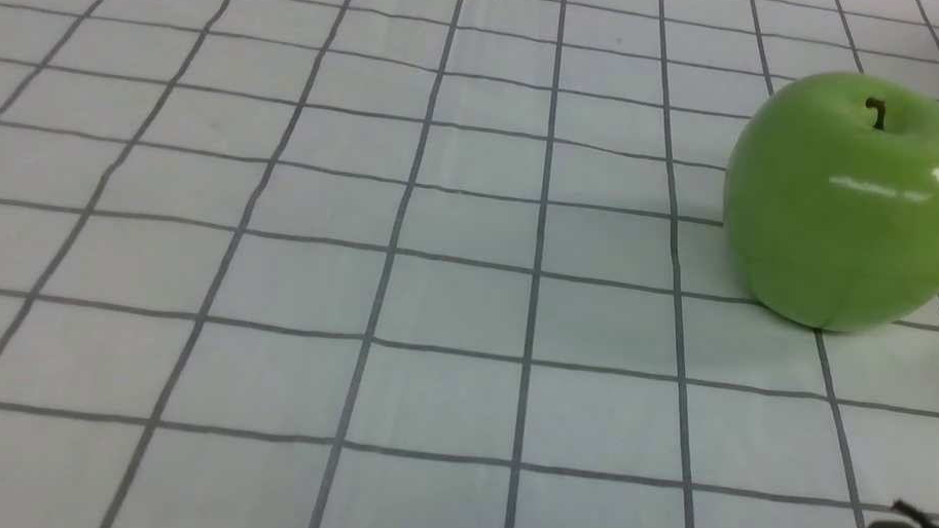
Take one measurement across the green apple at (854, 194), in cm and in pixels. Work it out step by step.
True size ≈ 7.9 cm
Edge pixels: (803, 323), (898, 86)
Apparent size = √((898 - 803)² + (323 - 86)²) = 255 px
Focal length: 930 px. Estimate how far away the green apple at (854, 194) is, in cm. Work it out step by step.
Distance from the camera = focal length × true size / apparent size = 930 × 7.9 / 255 = 28.8 cm
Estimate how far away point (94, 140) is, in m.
0.329
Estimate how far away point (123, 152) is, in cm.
32.6
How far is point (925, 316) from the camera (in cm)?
33.3
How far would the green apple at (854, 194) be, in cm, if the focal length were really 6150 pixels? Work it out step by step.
Distance from the camera = focal length × true size / apparent size = 6150 × 7.9 / 255 = 190.5 cm
